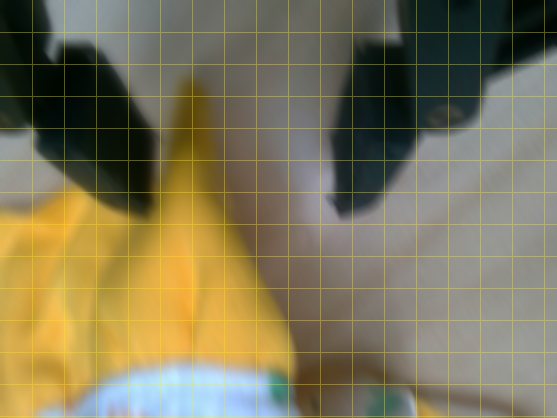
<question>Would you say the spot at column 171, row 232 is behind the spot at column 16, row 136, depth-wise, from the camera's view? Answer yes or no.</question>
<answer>no</answer>
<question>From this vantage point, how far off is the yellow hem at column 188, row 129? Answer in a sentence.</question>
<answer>I'd say 8.7 cm.</answer>
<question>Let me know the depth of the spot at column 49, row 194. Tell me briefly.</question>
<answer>Estimated at 12.6 cm.</answer>
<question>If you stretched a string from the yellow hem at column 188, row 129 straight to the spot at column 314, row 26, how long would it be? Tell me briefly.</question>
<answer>Approximately 4.9 cm.</answer>
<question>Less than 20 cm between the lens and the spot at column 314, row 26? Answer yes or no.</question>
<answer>yes</answer>
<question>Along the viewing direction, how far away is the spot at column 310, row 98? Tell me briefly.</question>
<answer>Approximately 11.4 cm.</answer>
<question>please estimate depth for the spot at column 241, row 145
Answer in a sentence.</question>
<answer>The spot at column 241, row 145 sits about 12.0 cm away.</answer>
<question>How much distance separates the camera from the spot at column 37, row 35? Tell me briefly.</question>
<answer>Close to 6.4 cm.</answer>
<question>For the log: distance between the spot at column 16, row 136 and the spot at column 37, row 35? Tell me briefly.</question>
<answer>Close to 8.1 cm.</answer>
